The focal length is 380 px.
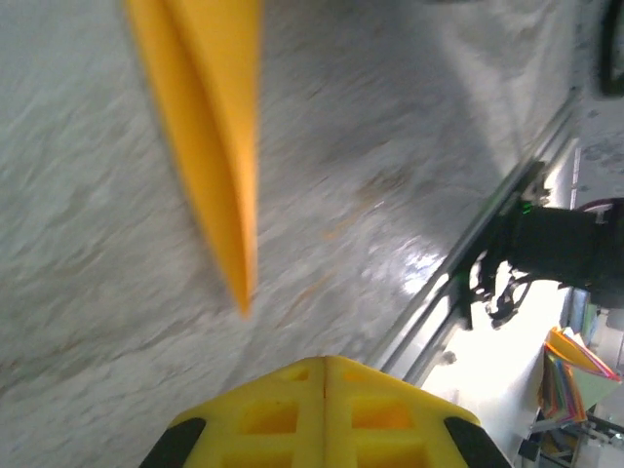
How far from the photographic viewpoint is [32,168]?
82 mm

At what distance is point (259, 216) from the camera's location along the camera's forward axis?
5.19 inches

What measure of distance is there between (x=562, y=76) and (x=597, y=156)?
194 millimetres

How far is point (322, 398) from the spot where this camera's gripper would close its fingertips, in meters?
0.024

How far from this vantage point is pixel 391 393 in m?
0.071

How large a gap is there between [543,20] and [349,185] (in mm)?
296

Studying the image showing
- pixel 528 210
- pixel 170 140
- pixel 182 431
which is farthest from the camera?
pixel 528 210

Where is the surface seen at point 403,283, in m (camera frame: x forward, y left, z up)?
(0.220, -0.050, -0.028)

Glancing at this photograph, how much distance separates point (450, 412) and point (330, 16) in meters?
0.135

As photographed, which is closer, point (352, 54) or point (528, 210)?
point (352, 54)

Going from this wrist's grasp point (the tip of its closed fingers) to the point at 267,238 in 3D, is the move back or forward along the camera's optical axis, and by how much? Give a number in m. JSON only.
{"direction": "forward", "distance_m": 0.044}

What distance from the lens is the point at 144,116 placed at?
0.097 meters

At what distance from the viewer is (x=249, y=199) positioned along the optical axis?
0.411ft

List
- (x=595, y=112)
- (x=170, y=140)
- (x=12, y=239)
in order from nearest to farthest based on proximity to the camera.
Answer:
(x=12, y=239)
(x=170, y=140)
(x=595, y=112)

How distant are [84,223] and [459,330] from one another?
0.284 m

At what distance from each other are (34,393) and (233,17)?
11.1cm

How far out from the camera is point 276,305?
146 millimetres

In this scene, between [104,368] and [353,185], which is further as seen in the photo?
[353,185]

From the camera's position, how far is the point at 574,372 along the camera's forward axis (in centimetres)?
58.2

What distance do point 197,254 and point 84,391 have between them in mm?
46

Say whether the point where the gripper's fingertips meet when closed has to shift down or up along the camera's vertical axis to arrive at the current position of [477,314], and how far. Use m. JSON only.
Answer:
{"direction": "down", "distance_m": 0.030}

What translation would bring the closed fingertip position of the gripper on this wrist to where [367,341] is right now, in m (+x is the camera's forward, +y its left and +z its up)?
(0.108, -0.025, -0.021)

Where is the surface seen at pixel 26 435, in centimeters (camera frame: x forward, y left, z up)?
(9.0, 6.9, -4.8)

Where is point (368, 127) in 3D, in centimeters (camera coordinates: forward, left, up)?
(16.9, -2.3, 4.7)

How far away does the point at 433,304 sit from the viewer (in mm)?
259

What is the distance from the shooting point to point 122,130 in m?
0.094

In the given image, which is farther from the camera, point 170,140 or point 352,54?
point 352,54
